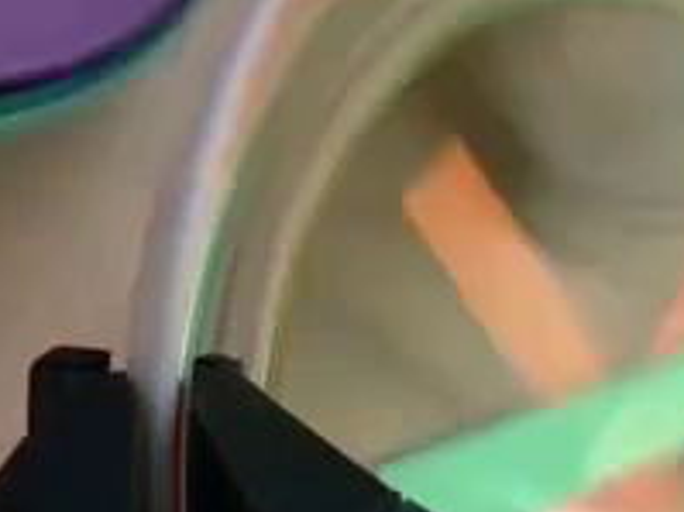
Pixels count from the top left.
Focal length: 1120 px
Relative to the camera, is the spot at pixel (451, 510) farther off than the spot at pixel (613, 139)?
no
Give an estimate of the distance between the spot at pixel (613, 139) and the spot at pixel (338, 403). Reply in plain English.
A string stretched from the spot at pixel (613, 139) to the spot at pixel (338, 403) would measure 5.6cm.
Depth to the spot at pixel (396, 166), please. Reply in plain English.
The distance between the lens and the spot at pixel (396, 166) is 14.5cm.
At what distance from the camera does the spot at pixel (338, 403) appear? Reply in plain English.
The distance from the camera to the spot at pixel (338, 403) is 13.4cm.
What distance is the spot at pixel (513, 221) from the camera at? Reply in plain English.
The spot at pixel (513, 221) has a depth from the camera of 15.2cm.
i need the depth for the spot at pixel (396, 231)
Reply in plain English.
From the lens, the spot at pixel (396, 231) is about 14.3cm away.
